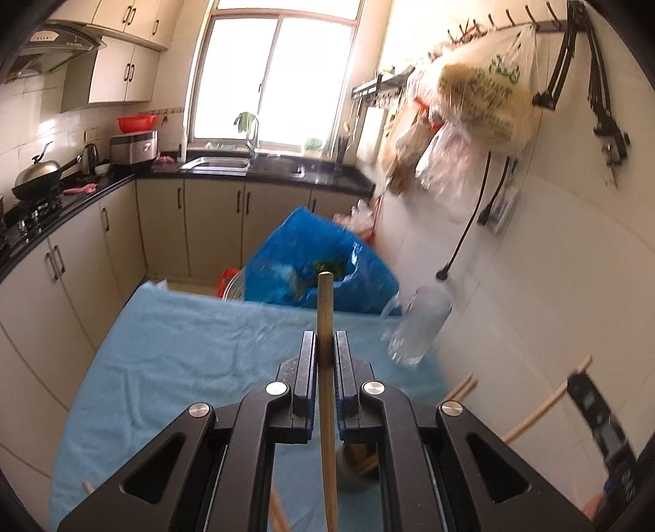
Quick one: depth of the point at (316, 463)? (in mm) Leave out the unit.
291

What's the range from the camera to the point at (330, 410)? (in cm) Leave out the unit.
10.8

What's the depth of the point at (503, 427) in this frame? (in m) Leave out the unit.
0.361

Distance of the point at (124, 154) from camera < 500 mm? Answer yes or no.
no

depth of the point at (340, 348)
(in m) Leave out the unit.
0.105

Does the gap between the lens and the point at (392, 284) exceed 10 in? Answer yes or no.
yes

